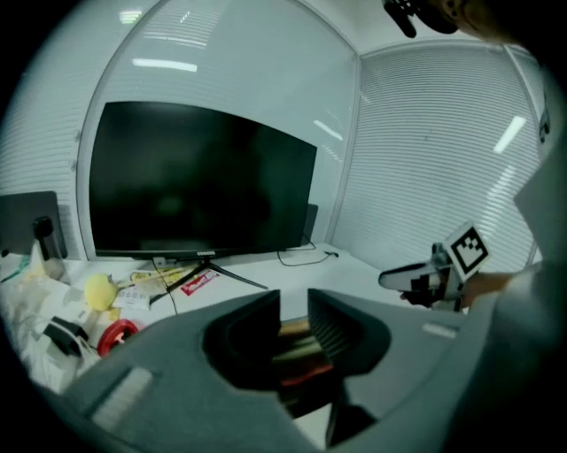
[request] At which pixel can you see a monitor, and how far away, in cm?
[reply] (195,177), 26.8 cm
